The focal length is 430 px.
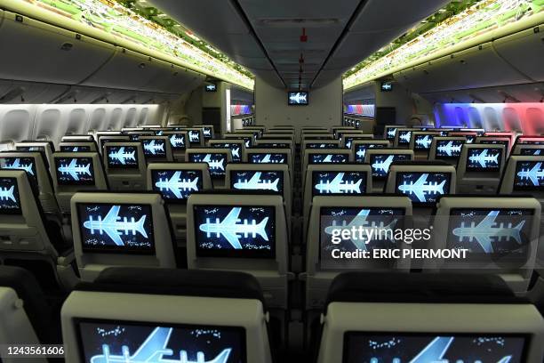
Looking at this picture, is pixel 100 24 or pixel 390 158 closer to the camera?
pixel 390 158

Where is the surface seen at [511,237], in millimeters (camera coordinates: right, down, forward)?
(1805, 425, 3254)

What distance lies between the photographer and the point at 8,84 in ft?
29.5

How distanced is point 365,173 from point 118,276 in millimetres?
3784

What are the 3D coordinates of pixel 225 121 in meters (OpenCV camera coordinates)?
(-3.01, -3.87, 27.84)

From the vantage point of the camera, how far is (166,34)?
1354 centimetres

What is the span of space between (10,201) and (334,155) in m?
4.60

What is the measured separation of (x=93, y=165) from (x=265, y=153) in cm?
272

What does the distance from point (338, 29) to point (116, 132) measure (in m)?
11.1

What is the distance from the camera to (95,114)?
1778 centimetres

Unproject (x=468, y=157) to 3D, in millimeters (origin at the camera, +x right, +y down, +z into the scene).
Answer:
(3467, -432, 7641)

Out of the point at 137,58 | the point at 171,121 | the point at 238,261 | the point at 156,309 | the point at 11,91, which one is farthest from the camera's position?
the point at 171,121

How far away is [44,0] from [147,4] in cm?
356

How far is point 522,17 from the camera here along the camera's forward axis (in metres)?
7.94

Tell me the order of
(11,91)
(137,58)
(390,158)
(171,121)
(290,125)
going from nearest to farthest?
1. (390,158)
2. (11,91)
3. (137,58)
4. (290,125)
5. (171,121)

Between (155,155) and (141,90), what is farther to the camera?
(141,90)

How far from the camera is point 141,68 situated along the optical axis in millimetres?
13570

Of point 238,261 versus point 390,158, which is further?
point 390,158

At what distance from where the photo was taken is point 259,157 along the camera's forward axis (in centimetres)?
736

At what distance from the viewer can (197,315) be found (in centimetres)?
130

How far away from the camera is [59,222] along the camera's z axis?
6.85 m

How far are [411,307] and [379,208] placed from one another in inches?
77.1

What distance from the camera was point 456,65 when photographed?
13.2m
